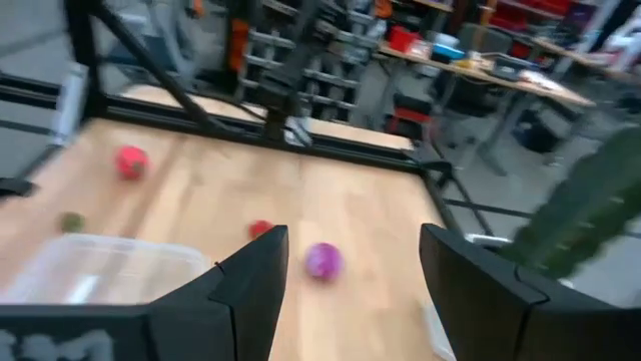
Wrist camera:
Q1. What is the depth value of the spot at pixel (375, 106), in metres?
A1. 3.17 m

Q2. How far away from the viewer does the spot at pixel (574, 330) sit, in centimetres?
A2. 5 cm

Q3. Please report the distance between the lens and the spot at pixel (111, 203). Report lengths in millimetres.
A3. 491 mm

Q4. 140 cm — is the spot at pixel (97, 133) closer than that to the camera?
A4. yep

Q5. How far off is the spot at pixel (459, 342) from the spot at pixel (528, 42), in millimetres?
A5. 5251 mm

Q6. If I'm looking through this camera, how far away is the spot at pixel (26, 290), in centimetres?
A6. 33 cm

